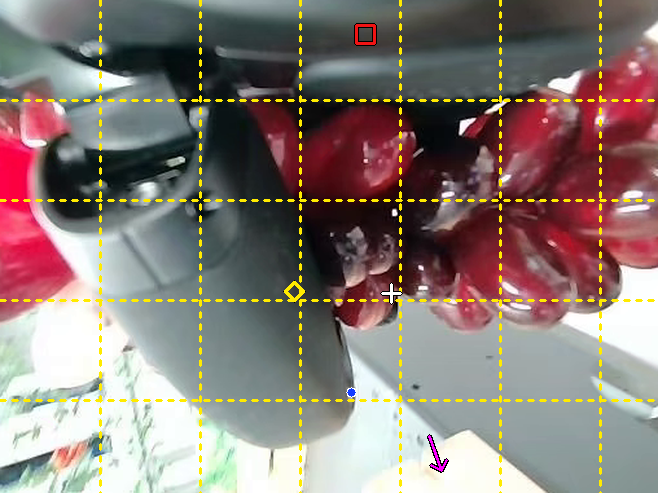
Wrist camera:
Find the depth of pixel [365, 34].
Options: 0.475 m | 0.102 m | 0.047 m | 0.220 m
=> 0.047 m
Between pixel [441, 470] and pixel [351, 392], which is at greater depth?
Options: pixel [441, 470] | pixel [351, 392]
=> pixel [441, 470]
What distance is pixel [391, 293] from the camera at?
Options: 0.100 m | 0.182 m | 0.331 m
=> 0.100 m
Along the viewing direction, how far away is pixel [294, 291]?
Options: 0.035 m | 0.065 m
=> 0.065 m
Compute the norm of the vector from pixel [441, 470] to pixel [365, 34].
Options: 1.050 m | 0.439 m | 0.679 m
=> 0.439 m
